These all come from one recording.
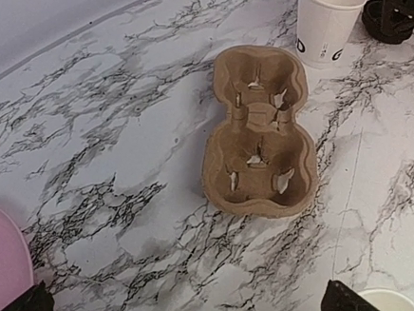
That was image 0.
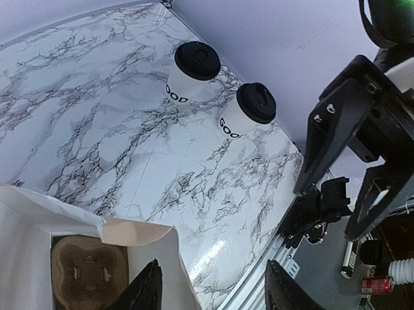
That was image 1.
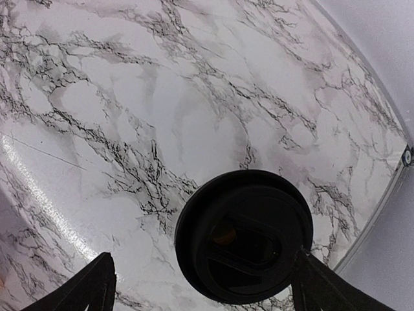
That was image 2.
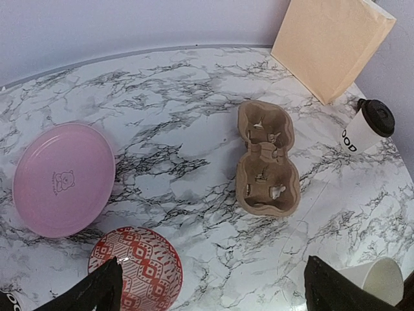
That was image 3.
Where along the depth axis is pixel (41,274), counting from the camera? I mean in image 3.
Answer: The camera is 23.6 cm from pixel (41,274).
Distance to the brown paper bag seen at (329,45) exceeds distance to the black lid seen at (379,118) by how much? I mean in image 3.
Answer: 5.8 cm.
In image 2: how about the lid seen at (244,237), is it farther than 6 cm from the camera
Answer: yes
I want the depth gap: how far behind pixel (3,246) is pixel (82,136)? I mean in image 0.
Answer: Looks like 8.3 cm.
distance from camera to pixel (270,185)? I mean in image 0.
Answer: It's 32.2 cm away.
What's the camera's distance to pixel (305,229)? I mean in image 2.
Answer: Estimated at 11.8 cm.
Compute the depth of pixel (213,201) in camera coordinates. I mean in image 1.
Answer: Maybe 40.8 cm.
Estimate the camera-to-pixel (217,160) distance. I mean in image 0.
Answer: That's 29.4 cm.
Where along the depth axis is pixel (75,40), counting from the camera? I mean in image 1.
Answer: Somewhere near 38.4 cm.
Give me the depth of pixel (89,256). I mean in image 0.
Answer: About 29.0 cm from the camera.
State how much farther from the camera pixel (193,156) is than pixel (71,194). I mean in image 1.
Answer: Something like 13.0 cm.
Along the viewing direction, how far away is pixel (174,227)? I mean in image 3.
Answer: Roughly 31.1 cm from the viewpoint.
